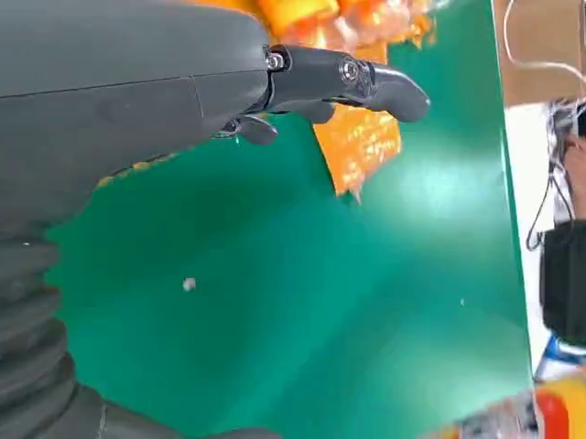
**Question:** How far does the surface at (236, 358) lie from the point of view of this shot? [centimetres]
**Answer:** Around 31.0 centimetres.

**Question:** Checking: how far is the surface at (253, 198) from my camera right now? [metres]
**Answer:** About 0.319 metres.

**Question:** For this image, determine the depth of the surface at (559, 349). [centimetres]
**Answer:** Looks like 268.8 centimetres.

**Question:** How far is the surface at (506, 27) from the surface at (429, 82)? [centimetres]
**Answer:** That's roughly 22.1 centimetres.

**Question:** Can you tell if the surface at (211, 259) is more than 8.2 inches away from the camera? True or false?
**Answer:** True.

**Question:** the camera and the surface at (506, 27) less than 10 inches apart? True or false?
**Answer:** False.

